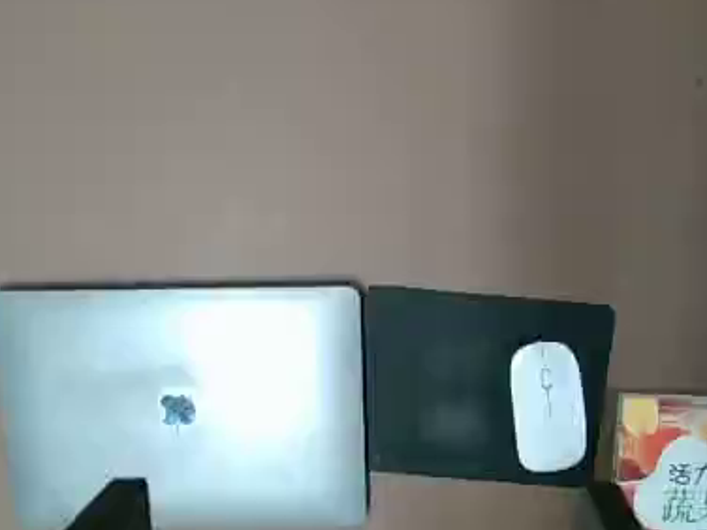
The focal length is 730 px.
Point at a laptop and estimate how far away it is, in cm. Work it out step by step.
Position in the image: (220, 395)
Opposite edges: (2, 409), (363, 404)
Size in pixels = sqrt((363 - 2)^2 + (409 - 404)^2) = 361 px
Actual size ≈ 30.7 cm
Depth = focal length * actual size / size in pixels = 730 * 30.7 / 361 = 62.1 cm
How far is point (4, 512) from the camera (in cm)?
63.7
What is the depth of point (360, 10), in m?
0.56
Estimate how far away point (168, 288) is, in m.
0.60
